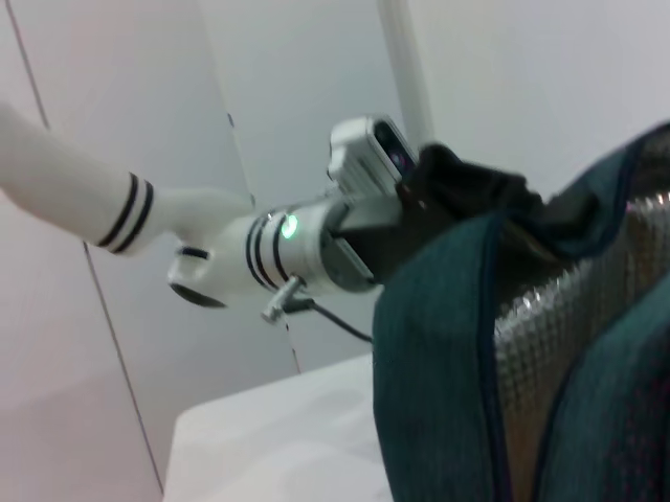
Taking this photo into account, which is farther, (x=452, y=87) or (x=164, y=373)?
(x=164, y=373)

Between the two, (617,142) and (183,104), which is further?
(183,104)

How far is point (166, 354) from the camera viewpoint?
5.084 ft

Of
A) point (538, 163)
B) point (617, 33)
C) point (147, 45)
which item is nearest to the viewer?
point (617, 33)

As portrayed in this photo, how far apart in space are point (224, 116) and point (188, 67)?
13.0 centimetres

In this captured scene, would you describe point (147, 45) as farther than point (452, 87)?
Yes

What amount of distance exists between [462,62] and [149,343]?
97.3cm

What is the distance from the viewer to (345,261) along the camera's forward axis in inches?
18.18

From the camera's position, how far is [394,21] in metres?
1.36

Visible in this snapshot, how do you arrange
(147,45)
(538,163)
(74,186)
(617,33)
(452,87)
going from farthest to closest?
(147,45)
(452,87)
(538,163)
(617,33)
(74,186)

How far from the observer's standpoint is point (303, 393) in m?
0.65

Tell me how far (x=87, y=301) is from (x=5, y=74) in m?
0.53

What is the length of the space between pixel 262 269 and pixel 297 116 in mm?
985

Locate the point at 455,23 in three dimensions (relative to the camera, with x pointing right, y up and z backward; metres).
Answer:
(0.193, 0.392, -1.086)

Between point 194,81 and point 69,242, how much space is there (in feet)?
1.54

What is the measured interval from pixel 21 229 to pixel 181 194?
111.4 centimetres

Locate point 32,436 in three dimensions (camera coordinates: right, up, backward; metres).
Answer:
(-0.742, -0.440, -1.536)

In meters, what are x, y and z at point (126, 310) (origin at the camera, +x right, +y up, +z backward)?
(-0.516, -0.135, -1.520)

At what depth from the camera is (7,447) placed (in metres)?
1.53

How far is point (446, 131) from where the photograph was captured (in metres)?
1.27

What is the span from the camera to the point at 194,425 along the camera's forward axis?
2.094 feet

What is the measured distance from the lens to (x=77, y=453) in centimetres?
155.8

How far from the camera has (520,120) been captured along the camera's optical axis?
0.95m
